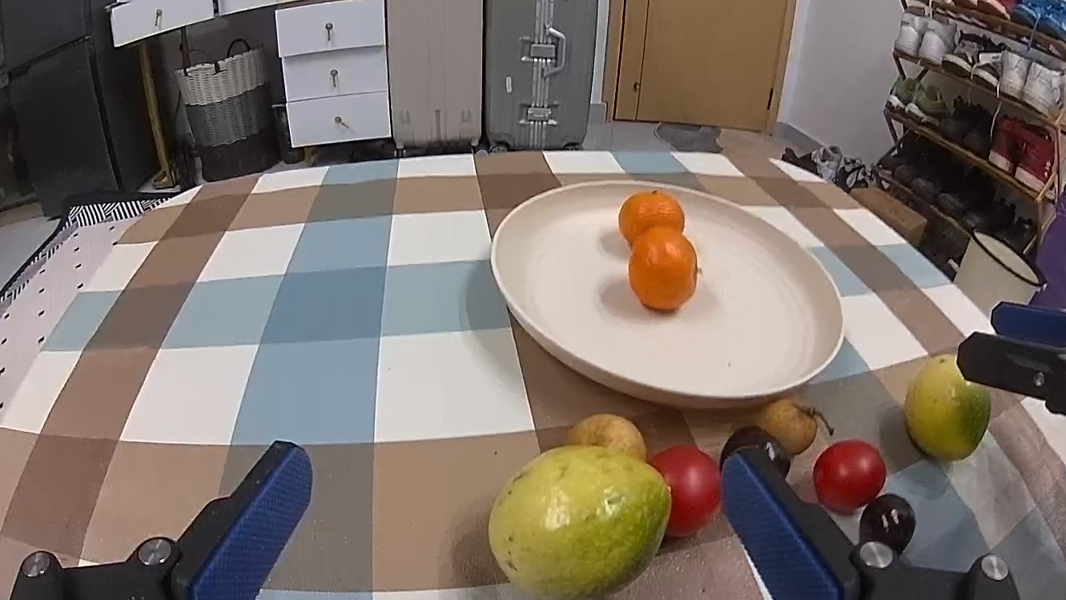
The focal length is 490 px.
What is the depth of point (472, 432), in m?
0.19
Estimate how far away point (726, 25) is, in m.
1.83
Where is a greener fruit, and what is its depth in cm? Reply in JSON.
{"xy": [579, 523], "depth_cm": 11.6}
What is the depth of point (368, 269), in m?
0.28
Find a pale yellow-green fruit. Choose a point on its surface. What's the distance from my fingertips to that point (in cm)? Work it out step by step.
Where the fingertips would meet: pixel (514, 432), depth ≈ 13.1 cm
Pale yellow-green fruit: pixel (606, 429), depth ≈ 16.4 cm
Forward = object depth − fingertip depth = 16.4 − 13.1 = 3.3 cm
Right of the fingertips ≈ 3.2 cm
Down from the fingertips ≈ 0.9 cm
Total distance = √(forward² + right² + down²) = √(3.3² + 3.2² + 0.9²) = 4.7 cm
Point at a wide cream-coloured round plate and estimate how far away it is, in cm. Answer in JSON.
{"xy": [762, 324], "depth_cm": 24.7}
